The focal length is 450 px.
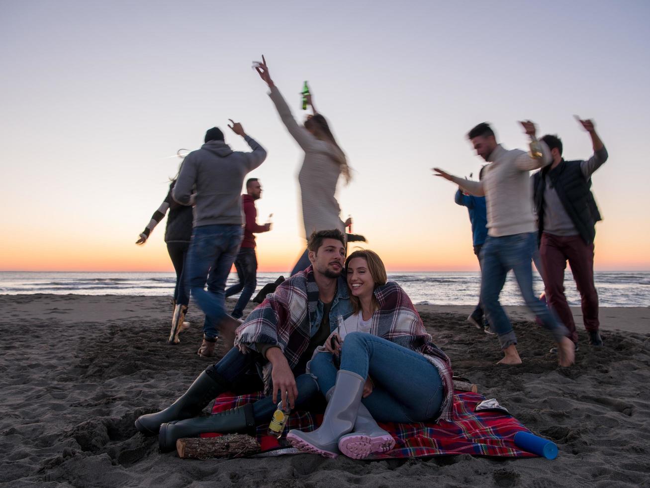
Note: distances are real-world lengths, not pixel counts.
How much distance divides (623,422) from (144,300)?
33.3 ft

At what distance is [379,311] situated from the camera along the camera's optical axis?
2.56 metres

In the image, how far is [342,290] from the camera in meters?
2.67

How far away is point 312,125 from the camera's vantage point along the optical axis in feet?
10.8

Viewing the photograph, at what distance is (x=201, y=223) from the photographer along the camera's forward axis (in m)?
4.01

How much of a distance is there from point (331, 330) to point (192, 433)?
36.9 inches

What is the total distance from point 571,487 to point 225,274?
123 inches

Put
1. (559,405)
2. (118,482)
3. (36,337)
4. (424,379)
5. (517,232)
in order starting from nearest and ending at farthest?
(118,482)
(424,379)
(559,405)
(517,232)
(36,337)

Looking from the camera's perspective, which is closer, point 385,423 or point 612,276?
point 385,423

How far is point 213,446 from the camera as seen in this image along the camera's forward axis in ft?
6.93

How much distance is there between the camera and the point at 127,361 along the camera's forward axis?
397 cm

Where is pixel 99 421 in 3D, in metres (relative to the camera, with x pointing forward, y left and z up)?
(2.47, 1.25, -0.98)

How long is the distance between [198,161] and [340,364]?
252cm

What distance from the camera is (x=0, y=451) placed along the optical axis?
2.20m

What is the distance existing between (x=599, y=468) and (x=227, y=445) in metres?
1.69

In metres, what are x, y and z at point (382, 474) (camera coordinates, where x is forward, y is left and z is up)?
(1.93, -0.25, -1.00)

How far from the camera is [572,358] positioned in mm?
3816

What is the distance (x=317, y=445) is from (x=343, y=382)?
31 cm

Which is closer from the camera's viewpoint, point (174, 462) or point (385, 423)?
point (174, 462)

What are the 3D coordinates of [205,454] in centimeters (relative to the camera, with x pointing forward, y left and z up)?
(210, 56, -99)

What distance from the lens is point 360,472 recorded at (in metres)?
1.98

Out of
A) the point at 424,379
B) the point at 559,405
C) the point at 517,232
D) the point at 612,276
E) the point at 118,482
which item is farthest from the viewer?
the point at 612,276

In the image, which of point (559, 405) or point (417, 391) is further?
point (559, 405)
